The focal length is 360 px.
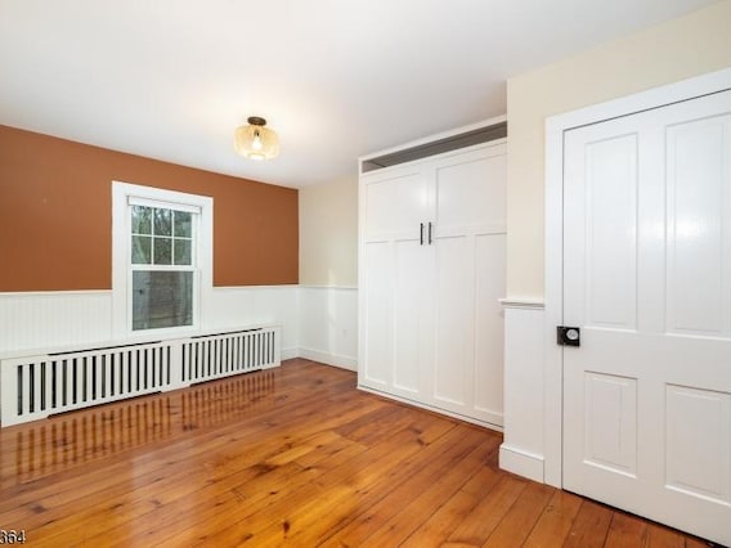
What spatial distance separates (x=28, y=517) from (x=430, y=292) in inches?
114

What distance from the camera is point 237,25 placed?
1801 millimetres

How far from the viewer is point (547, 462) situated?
2.12m

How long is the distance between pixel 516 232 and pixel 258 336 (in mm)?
3417

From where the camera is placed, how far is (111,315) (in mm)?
3578

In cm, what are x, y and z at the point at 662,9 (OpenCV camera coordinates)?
(138, -123, 167)

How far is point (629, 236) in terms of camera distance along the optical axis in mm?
1863

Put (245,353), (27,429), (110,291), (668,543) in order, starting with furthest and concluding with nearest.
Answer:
1. (245,353)
2. (110,291)
3. (27,429)
4. (668,543)

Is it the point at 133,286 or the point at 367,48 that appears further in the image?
the point at 133,286

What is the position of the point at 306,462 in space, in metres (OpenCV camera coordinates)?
(-0.38, 1.23, 2.38)

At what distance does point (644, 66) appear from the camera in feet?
6.01

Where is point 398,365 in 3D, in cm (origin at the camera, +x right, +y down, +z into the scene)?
(32, 90, 354)

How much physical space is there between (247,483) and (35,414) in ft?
7.30

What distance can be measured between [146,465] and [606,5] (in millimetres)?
3585

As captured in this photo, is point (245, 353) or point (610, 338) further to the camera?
point (245, 353)

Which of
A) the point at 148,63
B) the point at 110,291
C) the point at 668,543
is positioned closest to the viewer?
the point at 668,543

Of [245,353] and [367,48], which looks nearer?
[367,48]

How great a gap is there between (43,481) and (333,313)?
3.14 m

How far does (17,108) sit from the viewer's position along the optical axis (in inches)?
106

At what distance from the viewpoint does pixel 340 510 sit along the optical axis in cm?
190

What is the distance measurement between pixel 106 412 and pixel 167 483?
1.57 meters

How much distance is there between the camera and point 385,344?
3645mm

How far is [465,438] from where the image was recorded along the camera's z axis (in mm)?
2739
